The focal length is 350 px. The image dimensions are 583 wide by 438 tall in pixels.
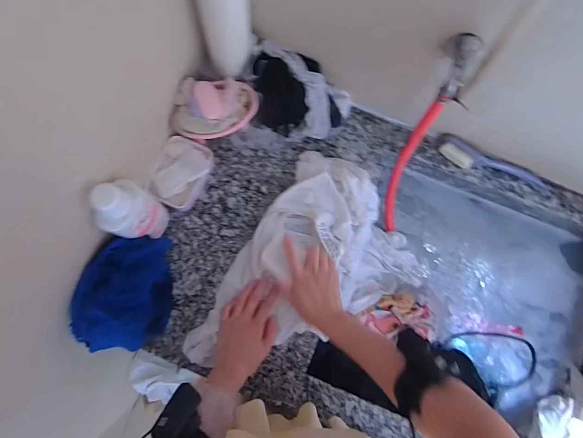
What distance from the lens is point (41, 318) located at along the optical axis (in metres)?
0.538

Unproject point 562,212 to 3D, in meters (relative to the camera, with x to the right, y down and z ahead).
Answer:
(0.546, -0.015, 0.745)

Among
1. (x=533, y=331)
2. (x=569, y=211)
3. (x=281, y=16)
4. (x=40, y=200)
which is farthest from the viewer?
(x=533, y=331)

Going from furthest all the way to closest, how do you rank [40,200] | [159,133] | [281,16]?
[159,133], [281,16], [40,200]

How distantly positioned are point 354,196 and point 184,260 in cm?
34.1

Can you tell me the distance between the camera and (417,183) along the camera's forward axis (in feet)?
2.769

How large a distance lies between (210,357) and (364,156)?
481mm

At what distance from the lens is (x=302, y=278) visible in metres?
0.606

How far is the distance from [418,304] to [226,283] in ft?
1.404

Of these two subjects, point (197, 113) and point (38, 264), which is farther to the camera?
point (197, 113)

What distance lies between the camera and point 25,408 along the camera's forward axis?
0.520 m

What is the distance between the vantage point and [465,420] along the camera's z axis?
1.251ft

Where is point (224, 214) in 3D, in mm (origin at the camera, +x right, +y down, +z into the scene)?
(-132, -9, 669)

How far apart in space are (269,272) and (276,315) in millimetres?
77

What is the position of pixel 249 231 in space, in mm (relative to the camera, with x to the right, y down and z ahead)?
(-83, 23, 667)

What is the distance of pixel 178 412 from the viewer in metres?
0.446

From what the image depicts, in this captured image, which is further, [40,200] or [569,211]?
[569,211]

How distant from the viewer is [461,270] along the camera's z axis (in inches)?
32.73

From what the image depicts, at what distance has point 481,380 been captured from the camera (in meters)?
0.766

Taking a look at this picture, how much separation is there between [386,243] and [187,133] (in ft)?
1.626

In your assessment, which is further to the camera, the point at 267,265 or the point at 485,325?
the point at 485,325

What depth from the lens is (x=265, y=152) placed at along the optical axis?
27.52 inches

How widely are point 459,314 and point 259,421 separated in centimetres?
50.5
